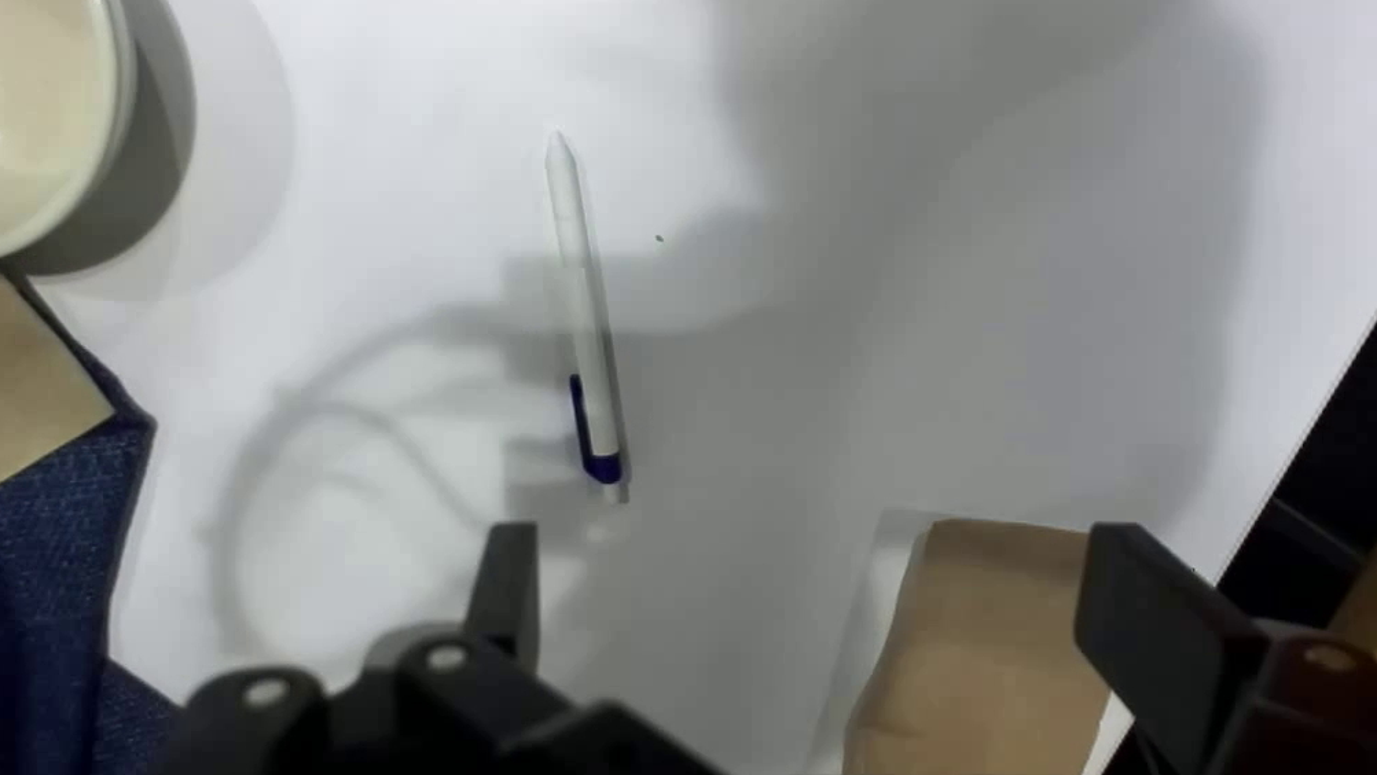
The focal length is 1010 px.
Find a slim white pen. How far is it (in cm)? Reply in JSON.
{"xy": [587, 331], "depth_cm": 38.3}
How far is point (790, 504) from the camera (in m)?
0.415
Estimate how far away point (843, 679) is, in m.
0.447
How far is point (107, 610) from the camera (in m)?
0.424
